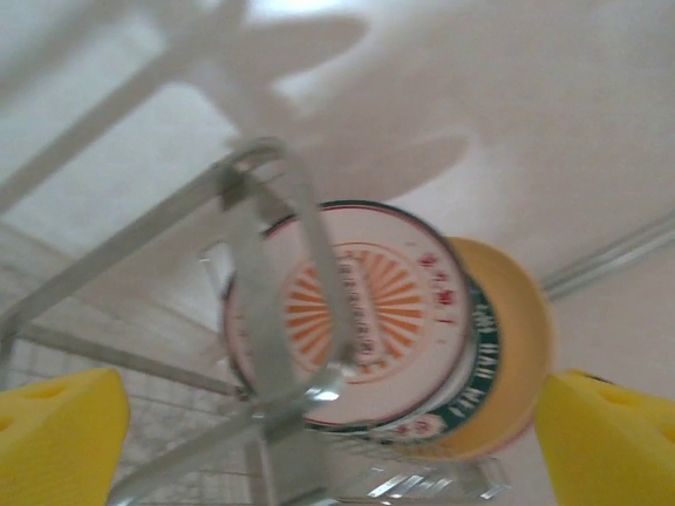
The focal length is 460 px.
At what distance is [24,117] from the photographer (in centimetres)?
41.5

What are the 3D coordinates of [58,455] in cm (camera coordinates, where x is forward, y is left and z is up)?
(7.3, 4.5, -3.3)

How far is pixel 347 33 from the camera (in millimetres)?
418

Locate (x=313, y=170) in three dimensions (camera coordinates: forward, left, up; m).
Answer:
(0.530, 0.028, 0.095)

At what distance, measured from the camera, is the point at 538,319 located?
1.226ft

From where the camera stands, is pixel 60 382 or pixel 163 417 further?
pixel 163 417

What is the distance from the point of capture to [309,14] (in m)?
0.399

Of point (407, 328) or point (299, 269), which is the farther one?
point (299, 269)

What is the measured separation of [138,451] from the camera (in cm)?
56.8

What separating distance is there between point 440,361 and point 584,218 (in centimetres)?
53.3

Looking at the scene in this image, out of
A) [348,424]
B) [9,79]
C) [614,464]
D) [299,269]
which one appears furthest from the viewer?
[9,79]

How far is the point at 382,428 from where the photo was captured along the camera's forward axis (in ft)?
0.919

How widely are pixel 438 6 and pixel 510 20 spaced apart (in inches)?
3.03

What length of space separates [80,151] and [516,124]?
47.8cm

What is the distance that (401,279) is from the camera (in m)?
0.347

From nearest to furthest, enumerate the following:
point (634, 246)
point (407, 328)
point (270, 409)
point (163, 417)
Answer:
point (270, 409) → point (407, 328) → point (163, 417) → point (634, 246)

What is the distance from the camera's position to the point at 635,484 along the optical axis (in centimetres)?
6.6

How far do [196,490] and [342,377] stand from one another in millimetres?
502

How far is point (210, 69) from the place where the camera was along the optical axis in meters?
0.418

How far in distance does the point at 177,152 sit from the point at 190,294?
0.248m

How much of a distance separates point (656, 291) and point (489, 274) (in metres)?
0.529

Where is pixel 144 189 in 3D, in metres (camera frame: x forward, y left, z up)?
(0.502, 0.214, 0.071)

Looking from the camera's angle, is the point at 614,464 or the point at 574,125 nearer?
the point at 614,464
